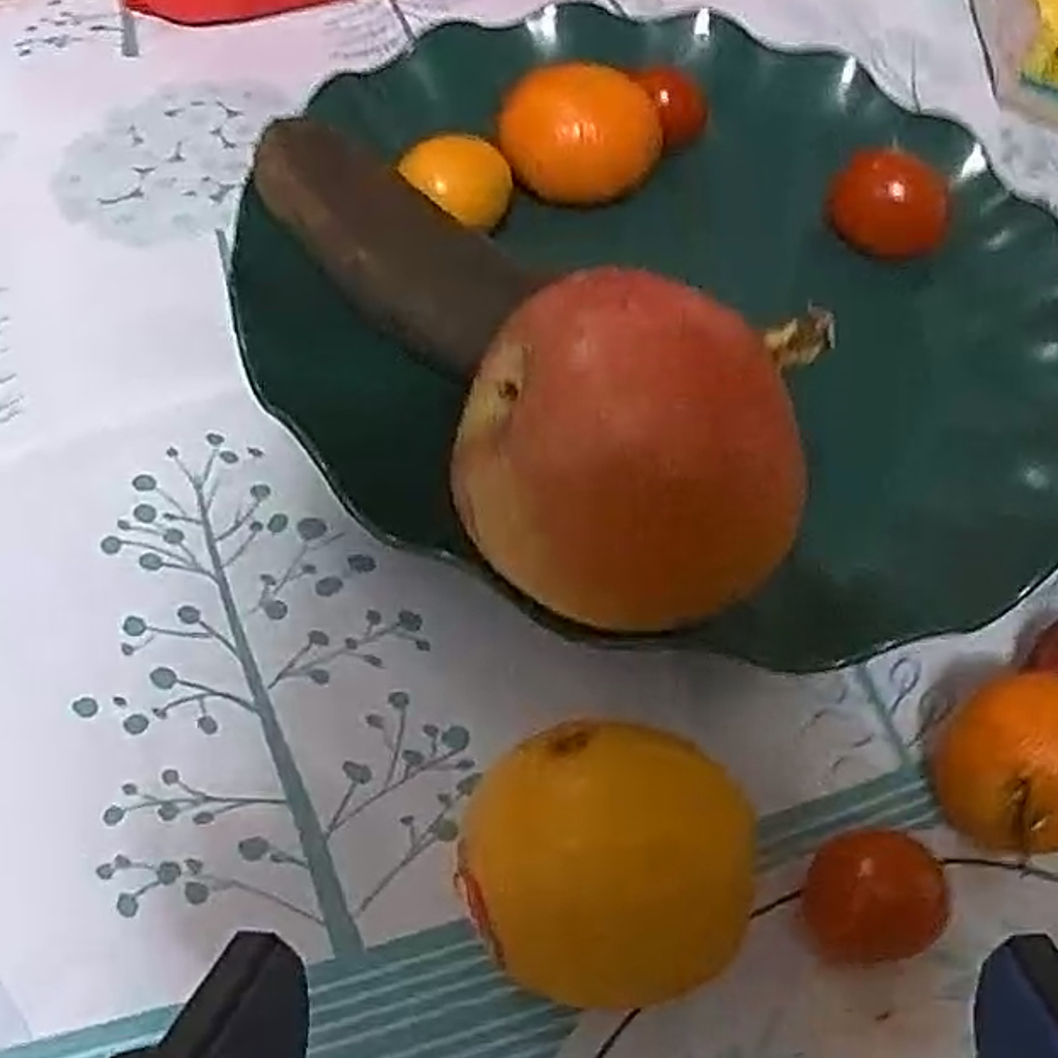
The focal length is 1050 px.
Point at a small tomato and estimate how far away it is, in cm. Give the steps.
Location: (875, 895)
Edge pixels: (796, 898), (949, 898)
Span in pixels = 949 − 796 = 153 px
Real span ≈ 3.1 cm
Distance from the camera = focal length × real span / span in pixels = 1050 × 3.1 / 153 = 21.3 cm
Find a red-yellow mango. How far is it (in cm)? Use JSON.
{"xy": [628, 453], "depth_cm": 17.1}
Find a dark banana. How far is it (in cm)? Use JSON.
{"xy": [381, 249], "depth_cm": 22.1}
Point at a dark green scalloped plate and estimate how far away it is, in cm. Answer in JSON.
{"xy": [977, 478], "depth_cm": 25.8}
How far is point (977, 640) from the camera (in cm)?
25.0
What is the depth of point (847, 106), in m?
0.31
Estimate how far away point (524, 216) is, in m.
0.28
